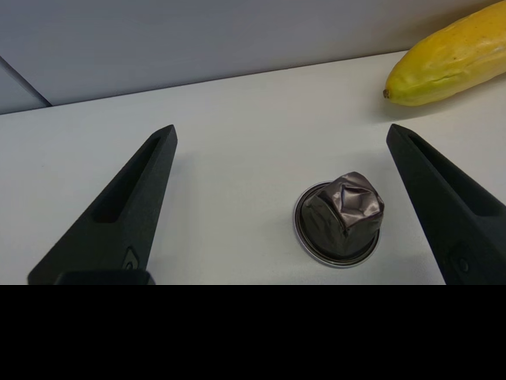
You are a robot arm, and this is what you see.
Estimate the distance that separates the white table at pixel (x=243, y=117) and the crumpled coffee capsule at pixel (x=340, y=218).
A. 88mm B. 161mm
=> A
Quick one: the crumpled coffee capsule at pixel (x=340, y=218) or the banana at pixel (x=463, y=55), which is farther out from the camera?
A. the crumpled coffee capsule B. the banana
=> B
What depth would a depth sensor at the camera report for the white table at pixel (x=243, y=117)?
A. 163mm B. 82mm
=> A
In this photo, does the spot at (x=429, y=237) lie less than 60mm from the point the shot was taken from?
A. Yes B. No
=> B
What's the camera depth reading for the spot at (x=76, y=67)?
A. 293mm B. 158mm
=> B
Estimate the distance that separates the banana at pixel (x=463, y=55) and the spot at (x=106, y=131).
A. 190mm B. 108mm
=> A
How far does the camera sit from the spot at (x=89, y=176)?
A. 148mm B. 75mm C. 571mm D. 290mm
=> A
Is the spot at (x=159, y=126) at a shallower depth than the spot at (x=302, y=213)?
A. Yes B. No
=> B
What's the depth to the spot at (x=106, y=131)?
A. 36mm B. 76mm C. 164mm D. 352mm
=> C
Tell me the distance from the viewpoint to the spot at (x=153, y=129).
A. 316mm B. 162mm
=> B
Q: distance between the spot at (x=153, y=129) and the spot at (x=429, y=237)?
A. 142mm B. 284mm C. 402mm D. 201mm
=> A
